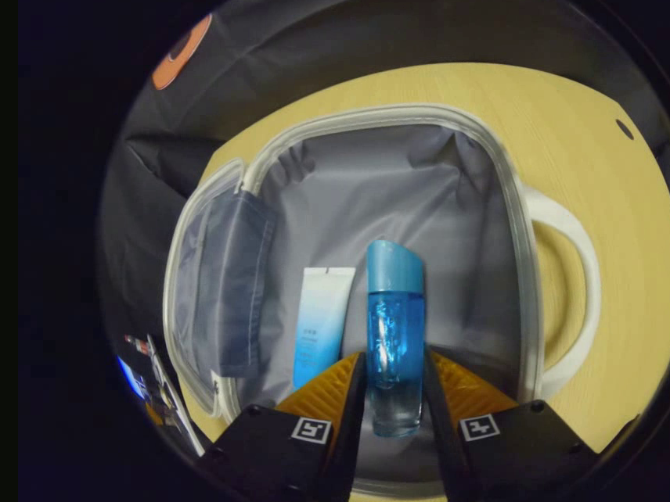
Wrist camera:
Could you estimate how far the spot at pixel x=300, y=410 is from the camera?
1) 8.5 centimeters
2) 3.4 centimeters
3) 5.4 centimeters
1

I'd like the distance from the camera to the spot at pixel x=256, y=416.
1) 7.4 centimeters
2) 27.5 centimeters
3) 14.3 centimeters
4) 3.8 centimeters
1

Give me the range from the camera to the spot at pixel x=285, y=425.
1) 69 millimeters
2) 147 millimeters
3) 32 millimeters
1

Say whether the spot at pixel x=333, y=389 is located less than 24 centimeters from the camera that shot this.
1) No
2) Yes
2

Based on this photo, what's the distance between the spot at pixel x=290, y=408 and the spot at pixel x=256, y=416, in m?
0.017 meters

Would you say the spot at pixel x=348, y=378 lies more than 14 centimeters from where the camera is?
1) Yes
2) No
2

